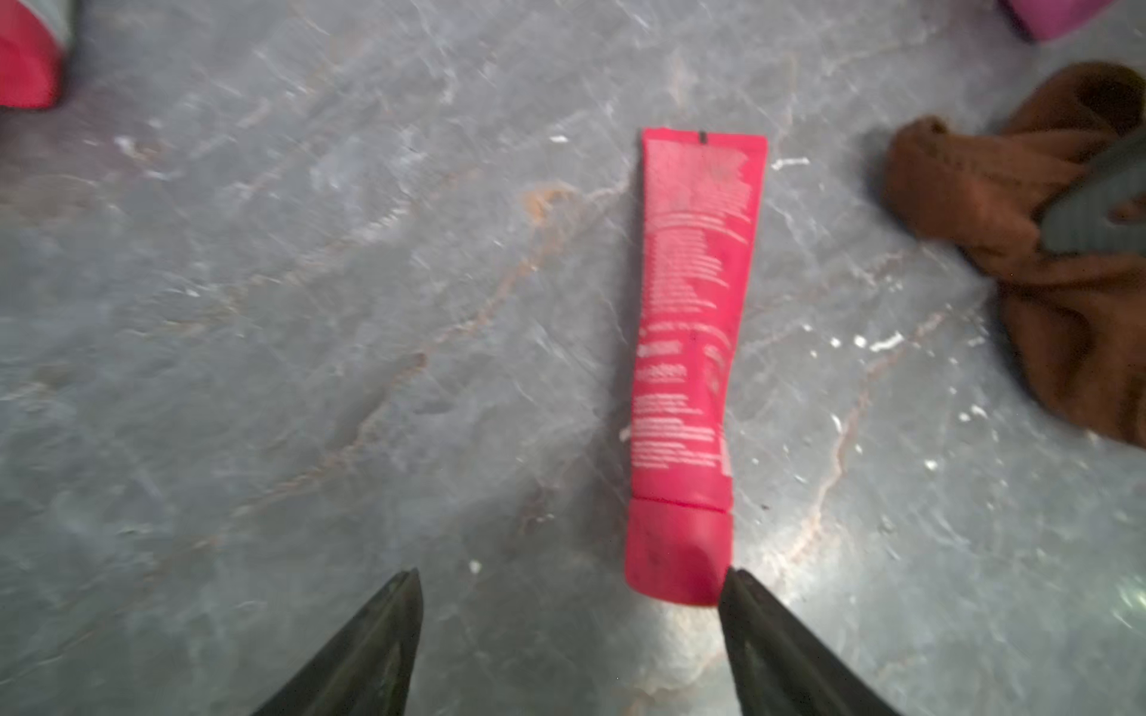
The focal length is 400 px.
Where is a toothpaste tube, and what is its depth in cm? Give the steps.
Pixel: (688, 373)
Edge pixels: (668, 601), (705, 133)
Span in pixels = √((705 − 668)² + (601 − 133)²) = 469 px
Physical span ≈ 14.6 cm
Depth = focal length × physical span ÷ span in pixels = 400 × 14.6 ÷ 469 = 12.5 cm
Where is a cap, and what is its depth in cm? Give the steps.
Pixel: (677, 558)
Edge pixels: (626, 546), (731, 563)
Span in pixels = √((731 − 626)² + (563 − 546)²) = 106 px
Physical span ≈ 2.7 cm
Depth = focal length × physical span ÷ span in pixels = 400 × 2.7 ÷ 106 = 10.2 cm
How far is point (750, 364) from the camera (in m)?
0.14
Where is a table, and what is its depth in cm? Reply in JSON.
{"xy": [278, 278], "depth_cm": 13.7}
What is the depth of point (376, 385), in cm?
13.2
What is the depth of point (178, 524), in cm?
12.0
